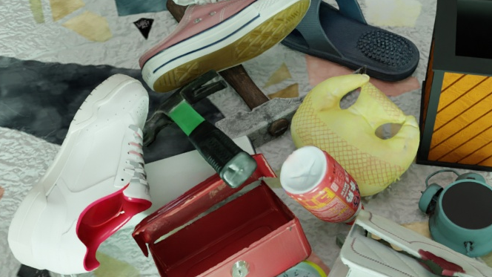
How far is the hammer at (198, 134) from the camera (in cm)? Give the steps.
Edges: (150, 116), (256, 168)
Physical size across the view: about 13.1 cm
Size in the image = sqrt((256 - 150)^2 + (168 - 116)^2) = 118 px
Focal length: about 680 px
Depth = focal length * physical size / size in the image = 680 * 13.1 / 118 = 75.5 cm
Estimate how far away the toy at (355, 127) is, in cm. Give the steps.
Edges: (306, 94), (407, 169)
Physical size across the view: about 15.5 cm
Size in the image = sqrt((407 - 306)^2 + (169 - 94)^2) = 126 px
Depth = focal length * physical size / size in the image = 680 * 15.5 / 126 = 83.7 cm
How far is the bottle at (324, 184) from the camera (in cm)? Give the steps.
Edges: (287, 157), (357, 213)
Physical size across the view: about 10.1 cm
Size in the image = sqrt((357 - 287)^2 + (213 - 157)^2) = 90 px
Depth = focal length * physical size / size in the image = 680 * 10.1 / 90 = 76.3 cm
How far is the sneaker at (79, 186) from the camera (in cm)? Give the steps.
Edges: (140, 82), (27, 266)
Physical size across the view: about 23.0 cm
Size in the image = sqrt((140 - 27)^2 + (266 - 82)^2) = 216 px
Depth = focal length * physical size / size in the image = 680 * 23.0 / 216 = 72.4 cm
